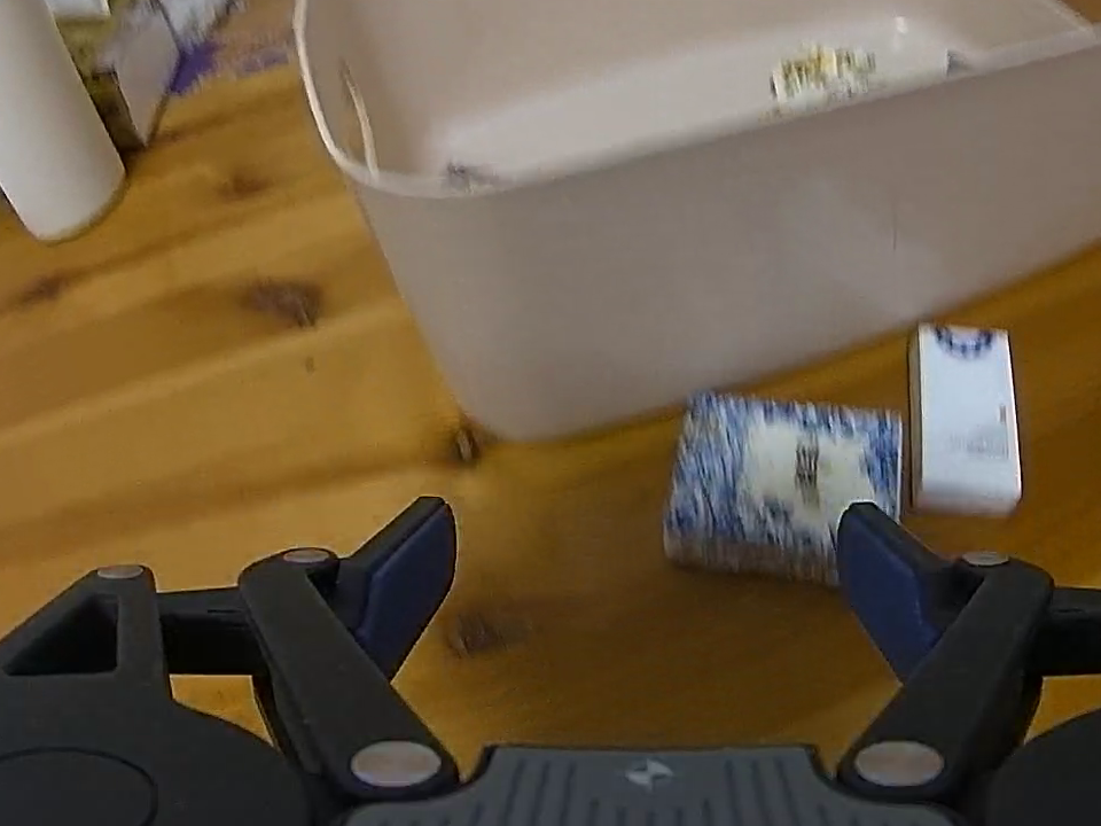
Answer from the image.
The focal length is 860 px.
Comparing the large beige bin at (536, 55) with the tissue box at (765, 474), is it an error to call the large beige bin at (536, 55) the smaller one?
yes
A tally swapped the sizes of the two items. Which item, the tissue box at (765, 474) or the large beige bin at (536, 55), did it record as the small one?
the large beige bin
